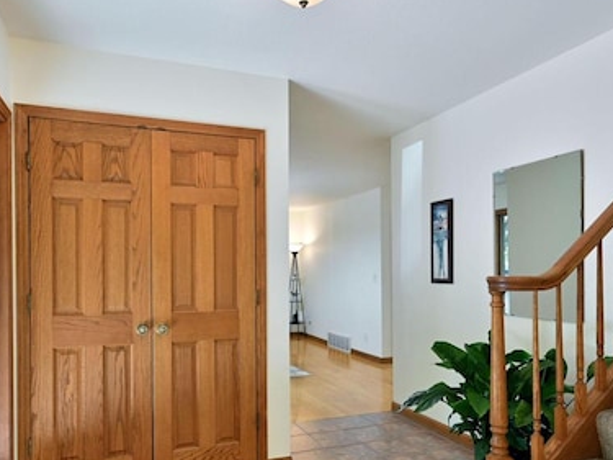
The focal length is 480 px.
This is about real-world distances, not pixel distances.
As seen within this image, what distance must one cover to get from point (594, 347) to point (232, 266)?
208cm

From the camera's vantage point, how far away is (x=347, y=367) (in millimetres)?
6233

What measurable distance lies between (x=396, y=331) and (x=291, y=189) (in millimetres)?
3321

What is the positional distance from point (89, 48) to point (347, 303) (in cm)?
571

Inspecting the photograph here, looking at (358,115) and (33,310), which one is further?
(358,115)

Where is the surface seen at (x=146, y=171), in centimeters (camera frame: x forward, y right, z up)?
(269, -91, 32)

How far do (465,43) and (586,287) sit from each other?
4.87 ft

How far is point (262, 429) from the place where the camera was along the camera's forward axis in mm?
2816

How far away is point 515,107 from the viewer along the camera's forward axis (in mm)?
3193

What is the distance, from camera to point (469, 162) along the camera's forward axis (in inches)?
140

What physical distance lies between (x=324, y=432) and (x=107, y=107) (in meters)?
2.73

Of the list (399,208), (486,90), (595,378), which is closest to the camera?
(595,378)

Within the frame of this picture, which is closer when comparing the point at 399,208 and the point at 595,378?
the point at 595,378

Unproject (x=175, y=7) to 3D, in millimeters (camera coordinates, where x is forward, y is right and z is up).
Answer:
(2247, -601, 1001)

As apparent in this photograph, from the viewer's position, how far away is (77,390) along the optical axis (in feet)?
8.01

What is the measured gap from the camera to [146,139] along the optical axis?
2.71 meters

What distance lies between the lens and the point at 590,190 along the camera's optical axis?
275 centimetres

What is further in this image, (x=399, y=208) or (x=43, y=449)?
(x=399, y=208)

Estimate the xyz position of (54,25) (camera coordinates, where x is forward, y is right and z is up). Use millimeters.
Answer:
(2380, -1239, 992)

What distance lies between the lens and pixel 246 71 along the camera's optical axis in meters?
2.97

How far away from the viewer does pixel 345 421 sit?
387 centimetres

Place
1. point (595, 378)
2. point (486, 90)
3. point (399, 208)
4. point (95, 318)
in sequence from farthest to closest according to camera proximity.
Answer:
point (399, 208), point (486, 90), point (95, 318), point (595, 378)

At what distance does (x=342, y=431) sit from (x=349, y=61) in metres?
2.65
